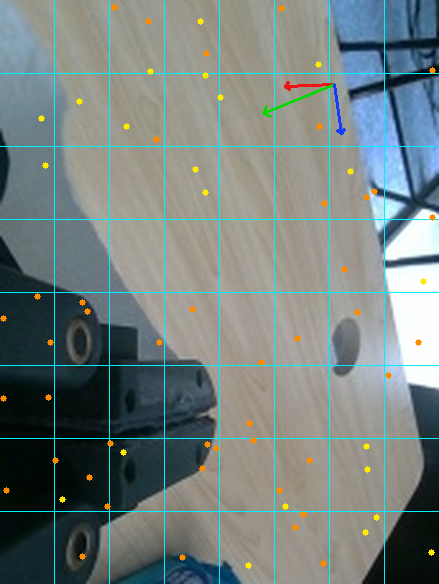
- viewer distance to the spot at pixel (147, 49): 302 mm
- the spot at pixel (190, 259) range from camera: 334 mm
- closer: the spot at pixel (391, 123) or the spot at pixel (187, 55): the spot at pixel (187, 55)
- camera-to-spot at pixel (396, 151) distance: 1725 mm
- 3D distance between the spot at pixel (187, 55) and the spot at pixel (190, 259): 112 mm
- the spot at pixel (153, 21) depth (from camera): 304 mm
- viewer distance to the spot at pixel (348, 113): 449 mm
